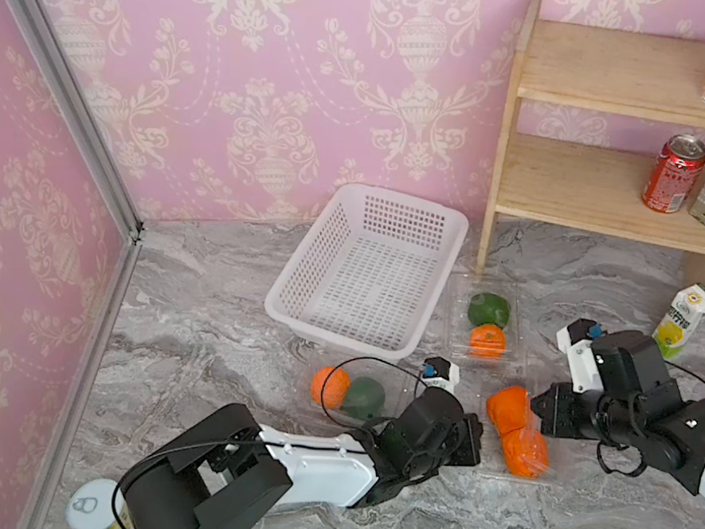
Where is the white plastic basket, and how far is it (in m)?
(373, 268), 1.142 m
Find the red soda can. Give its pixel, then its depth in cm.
(672, 174), 88.3 cm
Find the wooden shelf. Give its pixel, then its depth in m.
(542, 185), 0.997 m
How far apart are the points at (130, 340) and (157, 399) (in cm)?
14.3
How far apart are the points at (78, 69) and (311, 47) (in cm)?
39.8
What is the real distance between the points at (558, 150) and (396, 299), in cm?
39.6
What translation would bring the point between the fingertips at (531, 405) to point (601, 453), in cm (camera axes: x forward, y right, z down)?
-11.0, 5.5, 3.4
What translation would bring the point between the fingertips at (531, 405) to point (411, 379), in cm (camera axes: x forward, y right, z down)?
-1.5, -16.7, -3.9
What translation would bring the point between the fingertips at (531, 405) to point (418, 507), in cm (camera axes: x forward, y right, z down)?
5.1, -15.3, 15.9
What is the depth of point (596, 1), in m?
0.91
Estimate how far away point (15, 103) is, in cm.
89.7
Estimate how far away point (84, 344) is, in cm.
109.8
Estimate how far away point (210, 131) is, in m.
1.09
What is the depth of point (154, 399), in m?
0.98
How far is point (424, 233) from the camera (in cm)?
115.0
